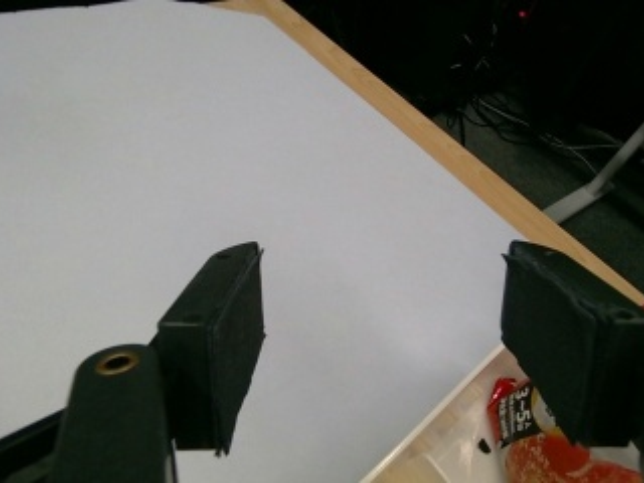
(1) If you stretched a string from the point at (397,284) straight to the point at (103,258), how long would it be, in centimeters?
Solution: 20.2 centimetres.
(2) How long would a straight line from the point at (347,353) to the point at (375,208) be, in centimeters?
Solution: 13.6 centimetres.
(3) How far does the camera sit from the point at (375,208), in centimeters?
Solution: 36.9 centimetres.
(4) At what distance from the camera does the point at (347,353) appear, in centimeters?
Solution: 28.3 centimetres.
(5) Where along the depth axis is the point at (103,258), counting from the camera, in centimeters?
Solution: 29.3 centimetres.
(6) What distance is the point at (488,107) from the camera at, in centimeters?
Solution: 181.6 centimetres.
